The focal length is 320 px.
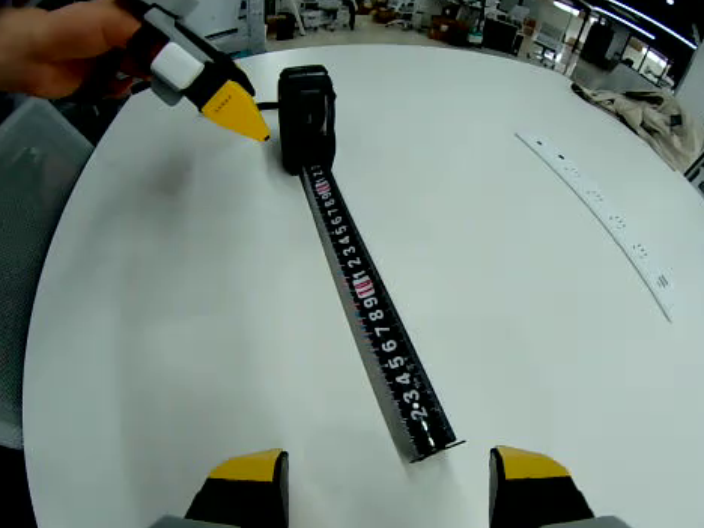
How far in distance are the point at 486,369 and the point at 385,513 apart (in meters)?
0.103

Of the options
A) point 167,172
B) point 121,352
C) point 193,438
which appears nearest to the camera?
point 193,438

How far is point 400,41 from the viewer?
324.7 centimetres

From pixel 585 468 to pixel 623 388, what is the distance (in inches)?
2.88

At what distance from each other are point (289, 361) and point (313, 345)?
0.017 metres

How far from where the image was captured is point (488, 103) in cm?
42.1

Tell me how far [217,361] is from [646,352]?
32.5cm

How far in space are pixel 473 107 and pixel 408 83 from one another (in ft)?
0.356

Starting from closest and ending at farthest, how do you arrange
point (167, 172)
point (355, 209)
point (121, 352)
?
point (121, 352)
point (355, 209)
point (167, 172)

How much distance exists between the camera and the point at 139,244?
226 mm

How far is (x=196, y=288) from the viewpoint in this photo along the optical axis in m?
0.201

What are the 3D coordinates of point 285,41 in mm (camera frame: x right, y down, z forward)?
(-903, -2761, 3176)

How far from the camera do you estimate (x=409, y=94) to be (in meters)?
0.406

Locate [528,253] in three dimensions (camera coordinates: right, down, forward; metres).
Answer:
(0.141, -0.012, 0.229)

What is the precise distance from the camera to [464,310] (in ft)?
0.640

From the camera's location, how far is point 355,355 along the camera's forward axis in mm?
176

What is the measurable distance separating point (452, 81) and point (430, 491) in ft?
1.851

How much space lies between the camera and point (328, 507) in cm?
12.4

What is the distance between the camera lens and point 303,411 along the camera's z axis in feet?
0.510

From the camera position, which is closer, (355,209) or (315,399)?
(315,399)

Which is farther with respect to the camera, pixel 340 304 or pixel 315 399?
pixel 340 304

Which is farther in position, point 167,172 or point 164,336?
point 167,172

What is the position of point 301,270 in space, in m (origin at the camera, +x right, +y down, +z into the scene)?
(-0.034, 0.004, 0.211)
